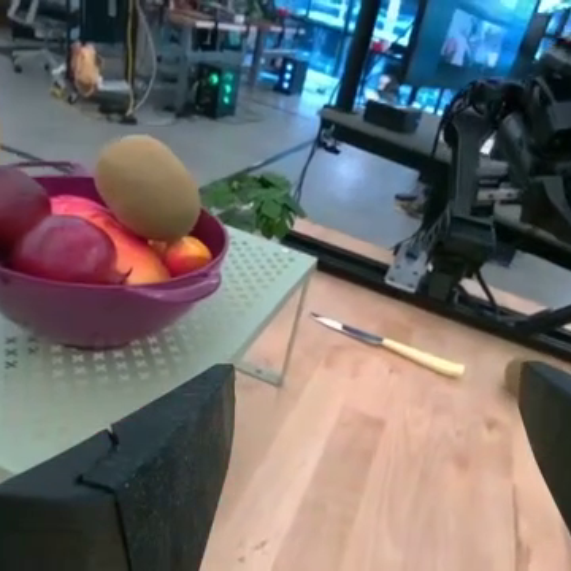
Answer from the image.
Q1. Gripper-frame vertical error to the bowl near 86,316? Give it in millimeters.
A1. down: 43

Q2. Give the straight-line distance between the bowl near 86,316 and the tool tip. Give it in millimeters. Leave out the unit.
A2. 193

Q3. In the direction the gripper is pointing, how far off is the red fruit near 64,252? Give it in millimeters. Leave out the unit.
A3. 139

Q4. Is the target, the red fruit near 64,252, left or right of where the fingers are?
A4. left

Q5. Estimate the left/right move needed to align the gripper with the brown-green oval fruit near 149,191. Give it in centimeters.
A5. left: 11.3

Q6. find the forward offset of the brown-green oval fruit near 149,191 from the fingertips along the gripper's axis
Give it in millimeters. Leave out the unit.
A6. 200

